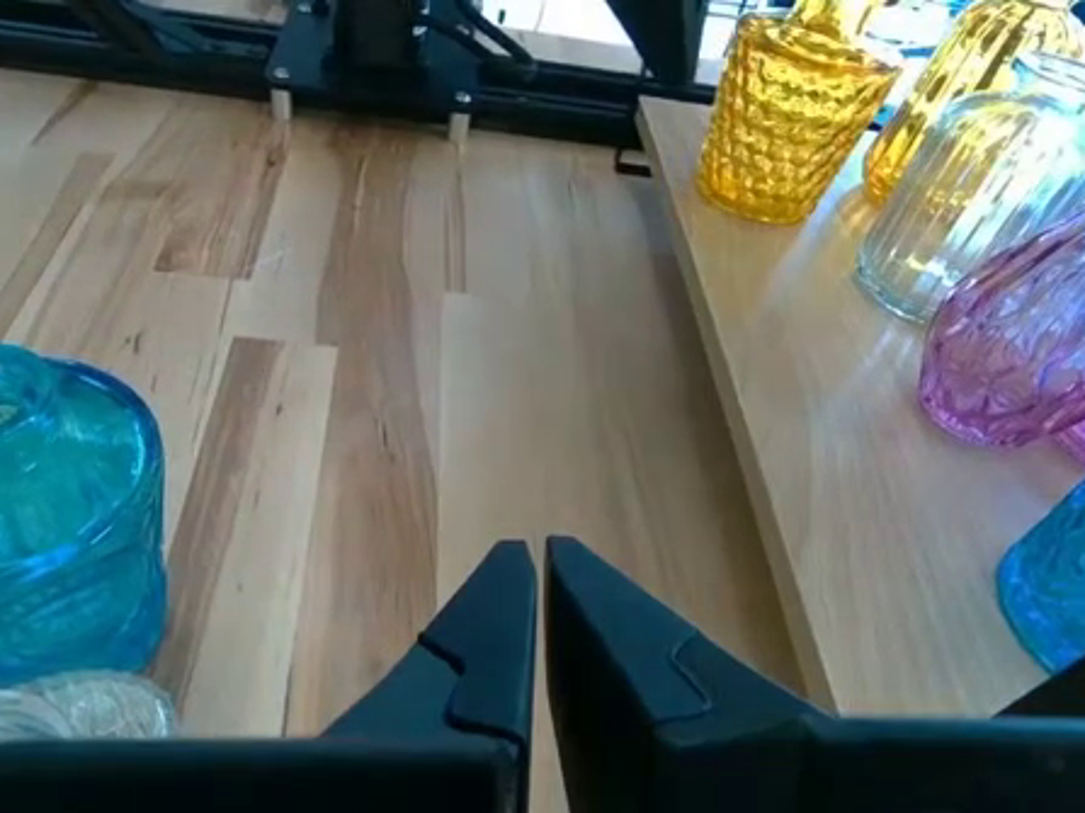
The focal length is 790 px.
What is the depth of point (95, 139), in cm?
42.8
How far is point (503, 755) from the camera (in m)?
0.04
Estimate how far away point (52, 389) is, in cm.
17.9
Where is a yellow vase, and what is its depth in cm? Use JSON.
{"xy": [804, 83], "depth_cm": 33.2}
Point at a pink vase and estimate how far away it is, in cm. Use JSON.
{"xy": [1047, 314], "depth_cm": 24.9}
